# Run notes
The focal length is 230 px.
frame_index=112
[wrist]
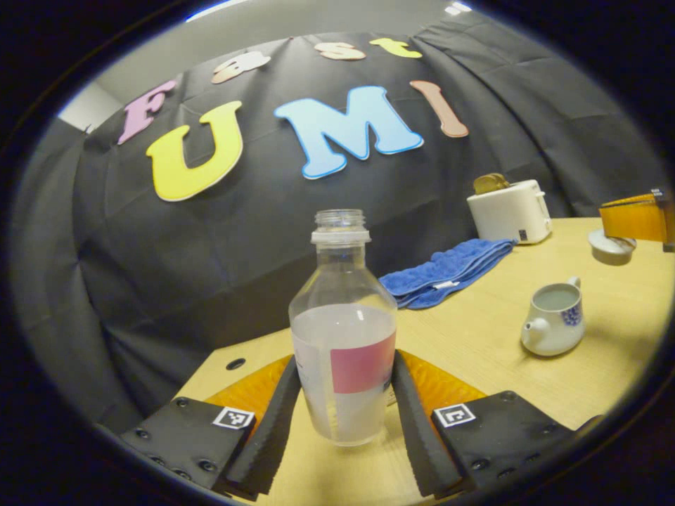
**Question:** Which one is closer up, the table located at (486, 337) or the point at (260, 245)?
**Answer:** the table located at (486, 337)

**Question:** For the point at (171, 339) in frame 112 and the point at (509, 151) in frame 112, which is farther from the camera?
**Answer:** the point at (509, 151) in frame 112

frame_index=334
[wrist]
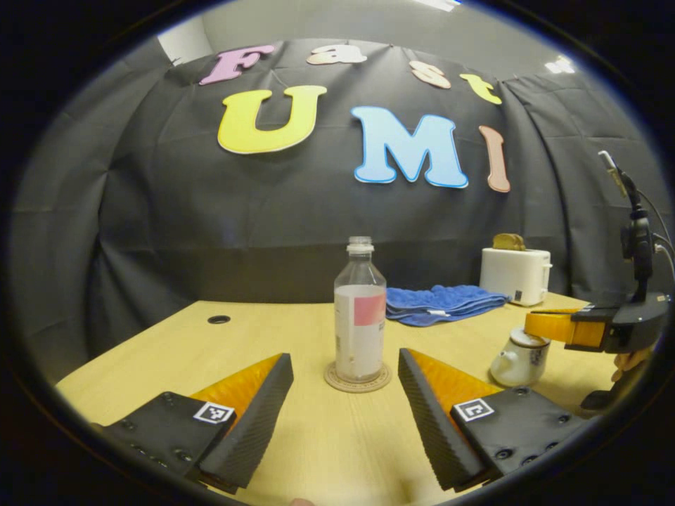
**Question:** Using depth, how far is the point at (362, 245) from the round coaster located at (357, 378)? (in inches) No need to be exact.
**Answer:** 8 inches

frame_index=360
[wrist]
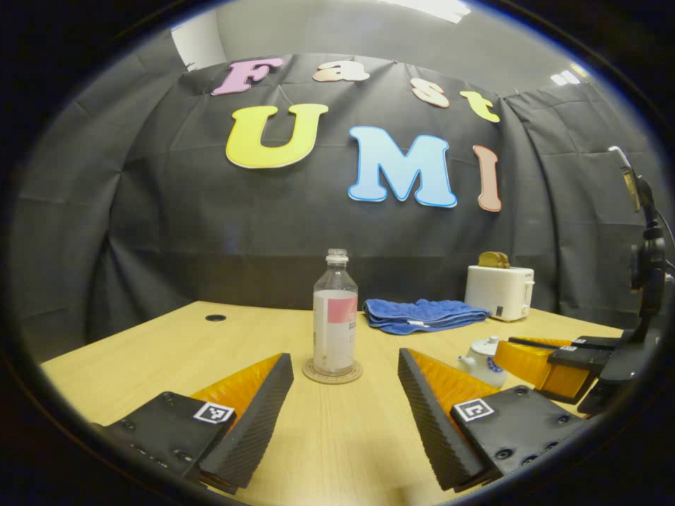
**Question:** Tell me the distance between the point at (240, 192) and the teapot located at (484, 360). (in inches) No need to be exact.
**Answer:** 32 inches

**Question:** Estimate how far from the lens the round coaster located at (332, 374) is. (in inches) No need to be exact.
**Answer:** 12 inches

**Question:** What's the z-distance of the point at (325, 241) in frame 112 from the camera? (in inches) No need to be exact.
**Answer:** 4 inches

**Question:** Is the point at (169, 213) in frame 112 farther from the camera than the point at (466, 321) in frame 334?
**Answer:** yep

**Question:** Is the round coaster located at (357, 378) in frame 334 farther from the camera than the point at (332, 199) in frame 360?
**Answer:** nope

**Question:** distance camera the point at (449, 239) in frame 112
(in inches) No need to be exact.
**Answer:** 26 inches

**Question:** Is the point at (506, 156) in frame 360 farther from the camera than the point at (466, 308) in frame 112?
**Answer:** yep

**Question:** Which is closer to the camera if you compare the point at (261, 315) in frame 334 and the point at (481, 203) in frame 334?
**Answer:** the point at (261, 315) in frame 334

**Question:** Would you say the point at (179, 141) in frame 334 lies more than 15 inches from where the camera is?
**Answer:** yep

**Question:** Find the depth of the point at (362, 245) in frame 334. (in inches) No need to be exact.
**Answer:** 10 inches

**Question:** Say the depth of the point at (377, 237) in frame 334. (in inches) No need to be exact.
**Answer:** 26 inches

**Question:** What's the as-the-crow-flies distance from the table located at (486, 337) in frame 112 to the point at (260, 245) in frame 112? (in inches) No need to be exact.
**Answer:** 23 inches

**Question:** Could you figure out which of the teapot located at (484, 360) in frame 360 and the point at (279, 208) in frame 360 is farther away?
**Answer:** the point at (279, 208) in frame 360

